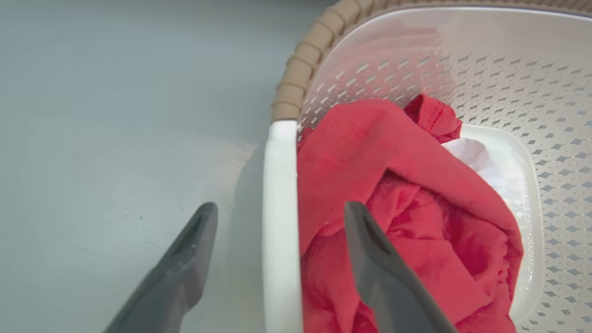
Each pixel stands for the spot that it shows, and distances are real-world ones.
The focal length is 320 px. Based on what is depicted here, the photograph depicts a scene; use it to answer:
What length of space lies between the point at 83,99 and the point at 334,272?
224 millimetres

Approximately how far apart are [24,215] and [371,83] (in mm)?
246

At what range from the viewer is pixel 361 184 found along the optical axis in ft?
0.420

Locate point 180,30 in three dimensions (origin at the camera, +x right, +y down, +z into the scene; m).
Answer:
(-0.092, -0.108, 0.260)

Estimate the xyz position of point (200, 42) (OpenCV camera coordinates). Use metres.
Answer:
(-0.077, -0.099, 0.262)

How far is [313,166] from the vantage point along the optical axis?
0.143 metres

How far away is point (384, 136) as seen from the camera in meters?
0.138

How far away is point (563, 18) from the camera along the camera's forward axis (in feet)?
0.497

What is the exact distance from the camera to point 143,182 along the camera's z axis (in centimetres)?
23.3

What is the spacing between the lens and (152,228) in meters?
0.228

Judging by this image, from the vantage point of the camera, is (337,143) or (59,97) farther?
(59,97)

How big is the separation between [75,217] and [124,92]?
10.0 centimetres

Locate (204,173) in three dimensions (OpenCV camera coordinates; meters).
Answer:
(-0.071, 0.005, 0.244)

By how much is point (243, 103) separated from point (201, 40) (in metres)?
0.061

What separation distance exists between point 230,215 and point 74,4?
0.659 feet

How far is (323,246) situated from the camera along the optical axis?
133mm

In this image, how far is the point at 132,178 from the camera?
0.761 feet

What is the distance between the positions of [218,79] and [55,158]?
134mm

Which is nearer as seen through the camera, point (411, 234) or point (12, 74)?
point (411, 234)

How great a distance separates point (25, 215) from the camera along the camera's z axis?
208 mm

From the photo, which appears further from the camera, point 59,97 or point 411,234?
point 59,97
